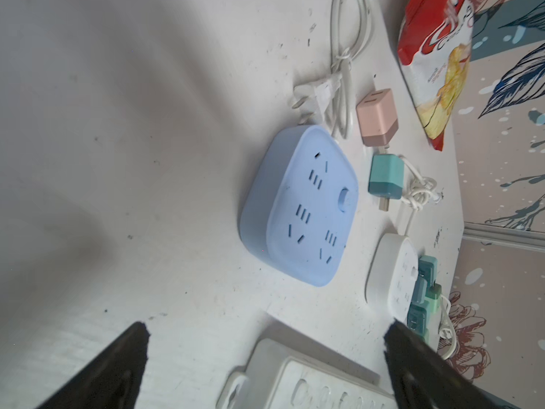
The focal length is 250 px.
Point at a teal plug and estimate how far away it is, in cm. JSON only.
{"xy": [385, 185], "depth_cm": 28.6}
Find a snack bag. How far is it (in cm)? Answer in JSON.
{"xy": [434, 49], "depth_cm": 33.0}
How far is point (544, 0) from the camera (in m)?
0.395
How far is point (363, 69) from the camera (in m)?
0.269
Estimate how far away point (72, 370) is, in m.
0.109
